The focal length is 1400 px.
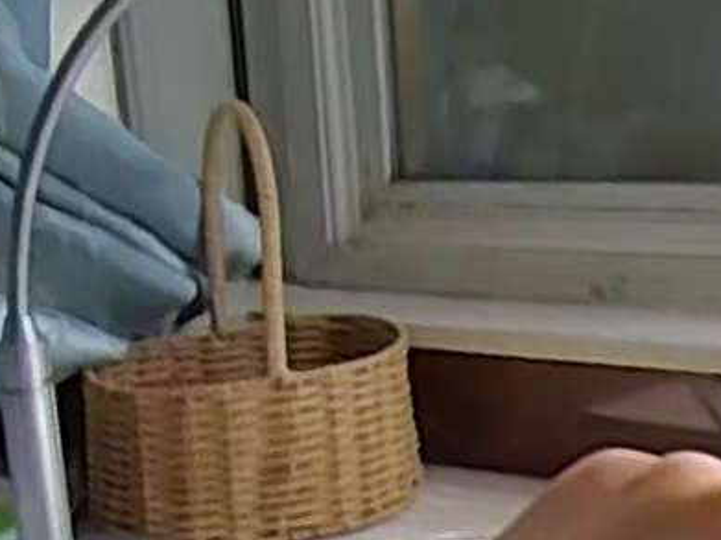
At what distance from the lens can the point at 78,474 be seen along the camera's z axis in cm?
93.1

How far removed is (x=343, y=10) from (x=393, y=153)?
11.5cm

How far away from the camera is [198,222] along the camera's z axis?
98.0cm

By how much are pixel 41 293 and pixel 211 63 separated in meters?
0.276

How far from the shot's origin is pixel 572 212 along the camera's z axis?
1007 mm

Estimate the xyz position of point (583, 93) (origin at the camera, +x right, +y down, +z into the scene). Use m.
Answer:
(0.228, -0.181, 1.478)

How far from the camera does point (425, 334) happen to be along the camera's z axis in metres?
1.049

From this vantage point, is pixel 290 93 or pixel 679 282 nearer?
pixel 679 282

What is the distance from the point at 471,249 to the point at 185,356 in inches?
8.88

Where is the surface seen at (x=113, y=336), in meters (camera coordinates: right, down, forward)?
(-0.166, 0.044, 0.931)

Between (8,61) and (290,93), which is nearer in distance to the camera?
(8,61)

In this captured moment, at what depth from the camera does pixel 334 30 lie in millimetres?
1078

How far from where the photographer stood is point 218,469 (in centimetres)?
86.7

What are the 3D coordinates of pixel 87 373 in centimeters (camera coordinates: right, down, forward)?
(-18.2, 6.9, 92.4)

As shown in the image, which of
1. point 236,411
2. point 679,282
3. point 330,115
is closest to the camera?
point 236,411

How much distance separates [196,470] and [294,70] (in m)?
0.367

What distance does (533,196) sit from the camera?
3.350ft

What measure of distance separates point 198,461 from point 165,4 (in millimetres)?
405

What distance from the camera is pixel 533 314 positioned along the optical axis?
40.42 inches

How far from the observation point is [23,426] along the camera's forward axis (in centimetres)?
75.9

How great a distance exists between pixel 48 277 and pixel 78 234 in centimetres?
3.5

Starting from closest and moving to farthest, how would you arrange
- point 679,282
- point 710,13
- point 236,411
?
point 236,411, point 679,282, point 710,13

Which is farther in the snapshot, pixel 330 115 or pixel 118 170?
pixel 330 115
